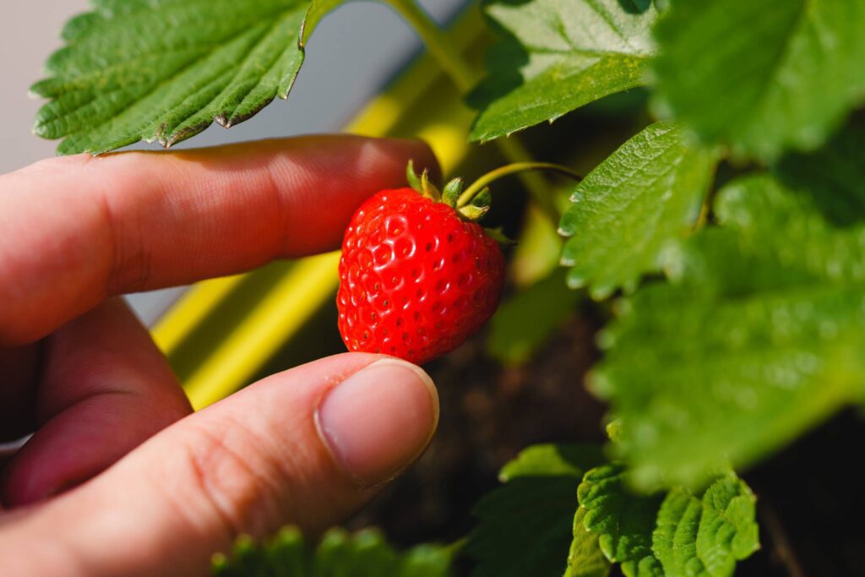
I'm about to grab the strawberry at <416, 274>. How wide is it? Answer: 0.9 inches
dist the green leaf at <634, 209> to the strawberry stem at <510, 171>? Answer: 1.0 inches
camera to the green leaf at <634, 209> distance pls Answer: 6.0 inches
